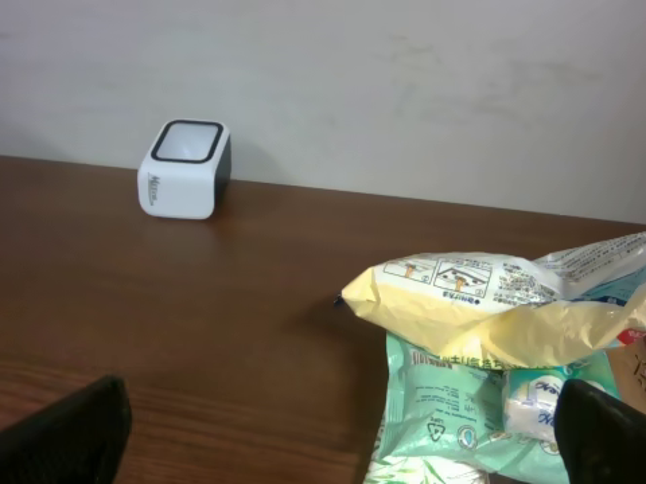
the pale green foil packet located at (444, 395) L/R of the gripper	Right
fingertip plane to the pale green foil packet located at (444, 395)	114 mm
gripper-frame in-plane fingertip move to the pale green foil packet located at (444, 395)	Right by 57 mm, down by 109 mm
